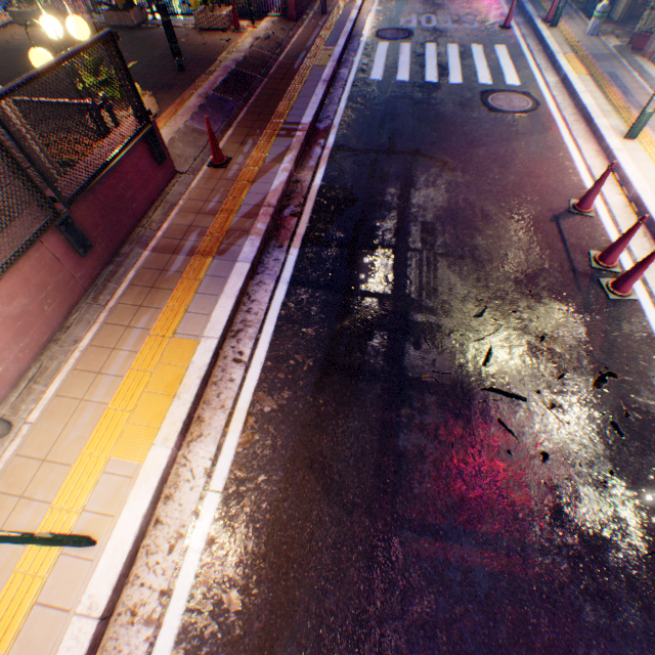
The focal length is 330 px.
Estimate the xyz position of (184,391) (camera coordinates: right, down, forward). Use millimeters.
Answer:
(-1656, 742, 3799)

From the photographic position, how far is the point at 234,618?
9.24ft

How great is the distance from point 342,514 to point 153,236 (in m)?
4.96

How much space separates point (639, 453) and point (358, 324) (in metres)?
3.37

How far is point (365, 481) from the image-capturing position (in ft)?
11.2

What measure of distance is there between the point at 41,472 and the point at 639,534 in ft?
19.3

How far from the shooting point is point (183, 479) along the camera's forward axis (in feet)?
11.3

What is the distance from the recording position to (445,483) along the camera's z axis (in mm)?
3375

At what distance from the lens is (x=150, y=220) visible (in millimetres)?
5539

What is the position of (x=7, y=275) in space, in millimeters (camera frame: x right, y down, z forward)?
(-3515, -568, 3600)

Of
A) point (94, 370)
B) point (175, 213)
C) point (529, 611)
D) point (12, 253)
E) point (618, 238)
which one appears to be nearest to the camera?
point (529, 611)

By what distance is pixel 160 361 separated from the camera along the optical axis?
4031 mm

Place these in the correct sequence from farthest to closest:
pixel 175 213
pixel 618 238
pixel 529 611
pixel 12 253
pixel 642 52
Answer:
1. pixel 642 52
2. pixel 175 213
3. pixel 618 238
4. pixel 12 253
5. pixel 529 611

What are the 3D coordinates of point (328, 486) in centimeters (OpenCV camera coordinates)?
(1, 164, 338)

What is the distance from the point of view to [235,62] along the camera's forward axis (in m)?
9.11

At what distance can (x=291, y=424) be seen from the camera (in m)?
3.77

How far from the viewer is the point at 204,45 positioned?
10.2 meters

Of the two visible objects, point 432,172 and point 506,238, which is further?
point 432,172

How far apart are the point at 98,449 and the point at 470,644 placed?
12.8ft

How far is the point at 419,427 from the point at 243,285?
3.04 metres

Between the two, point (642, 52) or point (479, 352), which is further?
point (642, 52)

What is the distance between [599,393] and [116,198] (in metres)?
7.04
